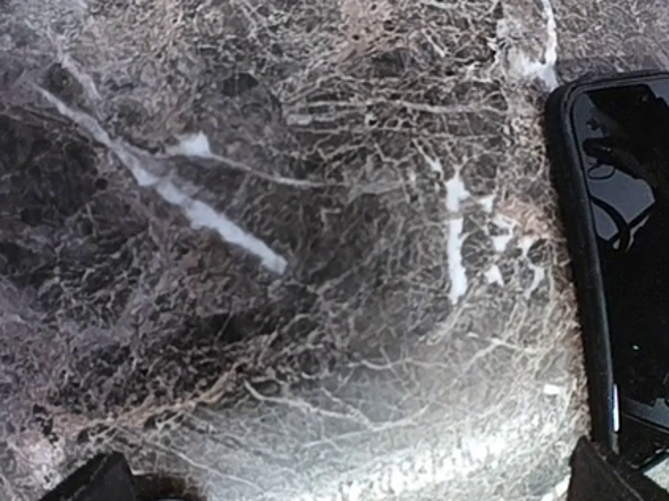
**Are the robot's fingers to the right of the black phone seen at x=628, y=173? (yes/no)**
No

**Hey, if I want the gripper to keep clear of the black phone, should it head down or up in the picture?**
down

